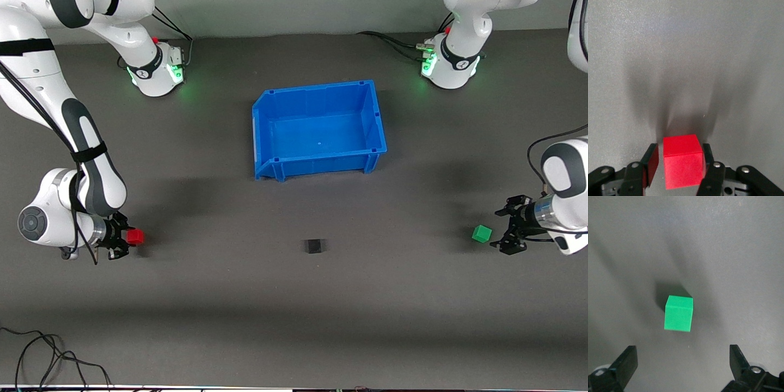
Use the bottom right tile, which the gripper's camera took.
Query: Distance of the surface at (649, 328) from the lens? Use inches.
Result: Around 9.7 inches.
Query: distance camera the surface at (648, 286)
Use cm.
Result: Around 22.2 centimeters.
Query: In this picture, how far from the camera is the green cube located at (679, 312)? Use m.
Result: Around 0.201 meters.
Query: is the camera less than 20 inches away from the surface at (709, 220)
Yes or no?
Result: Yes.
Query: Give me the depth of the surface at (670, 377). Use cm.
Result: Around 28.4 centimeters.
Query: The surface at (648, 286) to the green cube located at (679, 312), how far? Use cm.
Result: Around 5.9 centimeters.
